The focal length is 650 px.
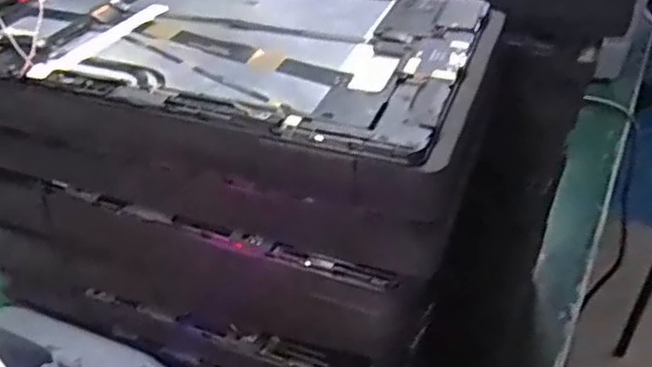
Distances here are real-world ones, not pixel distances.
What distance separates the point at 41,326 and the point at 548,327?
38.6 cm

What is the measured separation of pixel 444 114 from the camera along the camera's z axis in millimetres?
247

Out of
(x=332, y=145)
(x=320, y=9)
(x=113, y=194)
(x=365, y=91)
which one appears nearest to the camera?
(x=332, y=145)

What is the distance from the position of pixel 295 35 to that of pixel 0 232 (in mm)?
204

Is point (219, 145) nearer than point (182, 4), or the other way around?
point (219, 145)

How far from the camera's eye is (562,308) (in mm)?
570

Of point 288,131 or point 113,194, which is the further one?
point 113,194

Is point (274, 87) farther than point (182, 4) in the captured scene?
No

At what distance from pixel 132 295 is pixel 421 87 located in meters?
0.186

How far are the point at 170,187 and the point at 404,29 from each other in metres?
0.129

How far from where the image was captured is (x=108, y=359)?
32.9 cm

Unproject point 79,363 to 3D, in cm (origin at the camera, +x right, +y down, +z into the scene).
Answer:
(-13.4, 9.7, 33.6)

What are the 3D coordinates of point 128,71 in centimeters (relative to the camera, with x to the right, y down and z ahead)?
(-8.7, -4.9, 27.6)

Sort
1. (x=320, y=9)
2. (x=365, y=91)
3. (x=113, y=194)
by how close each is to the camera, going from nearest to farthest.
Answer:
1. (x=365, y=91)
2. (x=113, y=194)
3. (x=320, y=9)

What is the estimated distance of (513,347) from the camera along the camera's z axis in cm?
49.8

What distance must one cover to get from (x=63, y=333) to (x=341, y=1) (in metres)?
0.238

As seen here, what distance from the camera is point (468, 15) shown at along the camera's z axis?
320 millimetres

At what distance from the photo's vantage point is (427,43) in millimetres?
292

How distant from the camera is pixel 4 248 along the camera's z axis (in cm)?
35.8

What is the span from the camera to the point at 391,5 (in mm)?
335

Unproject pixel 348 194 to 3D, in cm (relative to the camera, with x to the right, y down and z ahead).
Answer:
(0.7, 0.4, 23.7)

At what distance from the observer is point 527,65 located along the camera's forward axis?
358 millimetres

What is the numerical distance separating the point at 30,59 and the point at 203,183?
10.0cm
